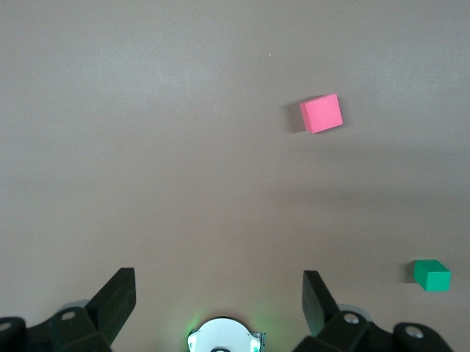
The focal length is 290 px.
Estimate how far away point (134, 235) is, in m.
0.687
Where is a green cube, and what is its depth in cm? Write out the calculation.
Location: (431, 275)
Endpoints: (432, 259), (432, 290)
Size in the image = 290 - 259 = 31 px
True size ≈ 6.9 cm
Depth = focal length · true size / size in the image = 290 · 6.9 / 31 = 64.5 cm
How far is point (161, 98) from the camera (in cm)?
60.0
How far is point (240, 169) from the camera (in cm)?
63.3
